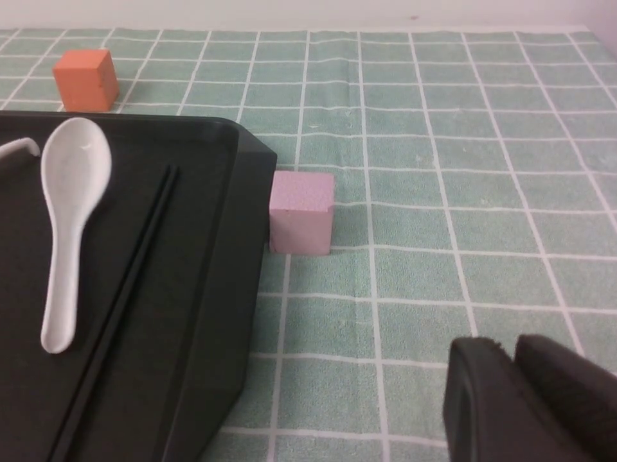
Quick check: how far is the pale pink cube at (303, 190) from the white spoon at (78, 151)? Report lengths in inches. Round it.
6 inches
